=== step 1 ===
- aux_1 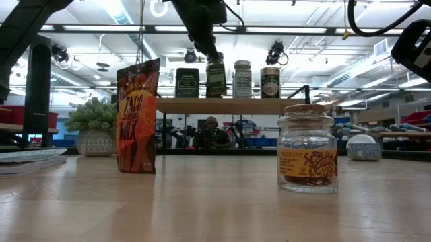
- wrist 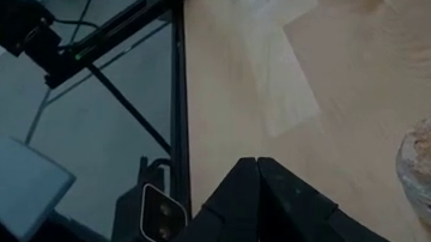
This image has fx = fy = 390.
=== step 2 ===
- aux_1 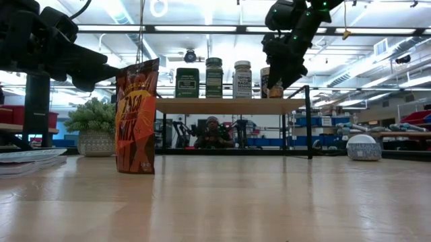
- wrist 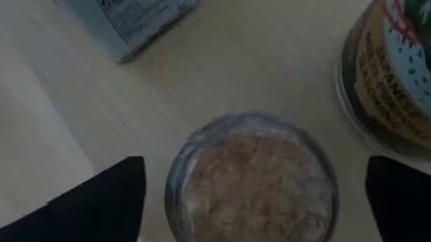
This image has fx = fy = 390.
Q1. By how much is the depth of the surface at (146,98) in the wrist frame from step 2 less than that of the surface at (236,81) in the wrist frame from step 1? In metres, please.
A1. 0.084 m.

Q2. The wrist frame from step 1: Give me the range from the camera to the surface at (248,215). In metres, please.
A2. 0.071 m.

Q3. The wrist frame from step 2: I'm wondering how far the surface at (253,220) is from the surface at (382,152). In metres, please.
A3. 0.187 m.

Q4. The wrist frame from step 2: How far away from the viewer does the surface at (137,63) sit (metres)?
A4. 0.295 m.

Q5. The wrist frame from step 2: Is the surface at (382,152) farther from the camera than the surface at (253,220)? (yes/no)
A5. Yes.

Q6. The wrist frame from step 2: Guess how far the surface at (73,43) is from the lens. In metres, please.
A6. 0.299 m.

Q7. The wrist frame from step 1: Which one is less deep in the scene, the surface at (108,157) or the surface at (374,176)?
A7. The surface at (374,176).

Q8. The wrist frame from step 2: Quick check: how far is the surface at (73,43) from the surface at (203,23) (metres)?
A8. 0.101 m.

